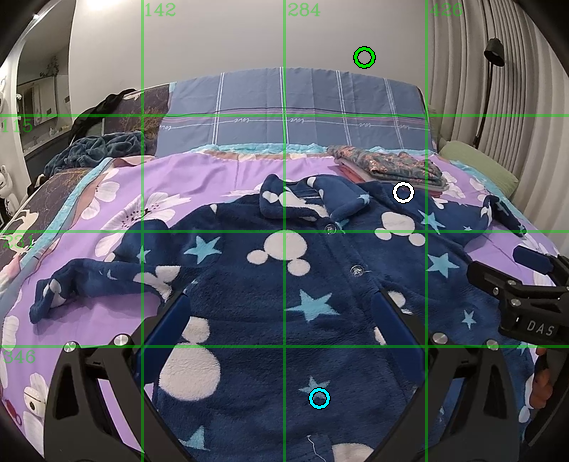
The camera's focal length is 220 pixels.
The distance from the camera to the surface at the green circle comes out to 94.5 cm.
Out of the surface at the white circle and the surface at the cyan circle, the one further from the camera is the surface at the white circle.
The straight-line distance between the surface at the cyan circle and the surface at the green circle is 151.7 cm.
